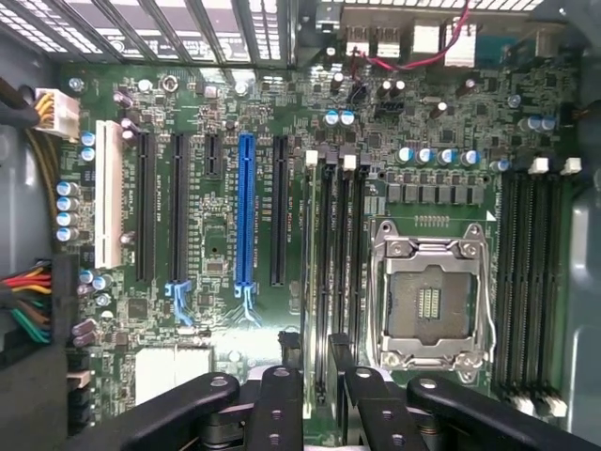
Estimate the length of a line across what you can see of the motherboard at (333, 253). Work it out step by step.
Physical size ≈ 30.7 cm
Edge pixels: (79, 255), (565, 252)
Apparent size = sqrt((565 - 79)^2 + (255 - 252)^2) = 486 px
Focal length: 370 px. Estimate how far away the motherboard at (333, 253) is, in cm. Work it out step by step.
Distance from the camera = focal length * physical size / apparent size = 370 * 30.7 / 486 = 23.4 cm
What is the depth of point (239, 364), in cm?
23.5
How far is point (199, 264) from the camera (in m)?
0.232
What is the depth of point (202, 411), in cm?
8.8
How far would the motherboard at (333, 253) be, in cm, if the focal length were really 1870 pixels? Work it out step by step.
Distance from the camera = focal length * physical size / apparent size = 1870 * 30.7 / 486 = 118.1 cm
